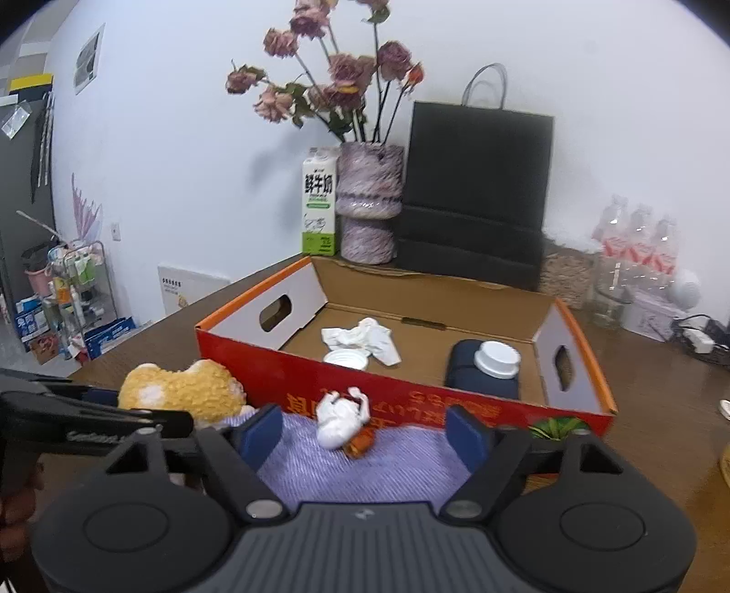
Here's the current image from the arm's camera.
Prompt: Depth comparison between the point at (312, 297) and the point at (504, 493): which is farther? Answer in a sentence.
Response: I'd go with the point at (312, 297).

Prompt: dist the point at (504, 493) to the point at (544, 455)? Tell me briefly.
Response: Approximately 0.024 meters.

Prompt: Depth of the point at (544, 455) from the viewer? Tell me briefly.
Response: About 0.078 meters from the camera.

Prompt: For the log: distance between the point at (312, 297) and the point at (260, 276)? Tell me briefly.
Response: Somewhere around 0.203 meters.

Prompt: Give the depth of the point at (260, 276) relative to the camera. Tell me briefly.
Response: Around 0.589 meters.

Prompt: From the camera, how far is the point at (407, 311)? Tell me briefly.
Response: Roughly 0.439 meters from the viewpoint.

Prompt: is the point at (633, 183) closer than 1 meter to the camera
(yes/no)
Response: yes

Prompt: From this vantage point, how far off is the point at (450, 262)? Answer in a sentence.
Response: Its depth is about 0.585 meters.

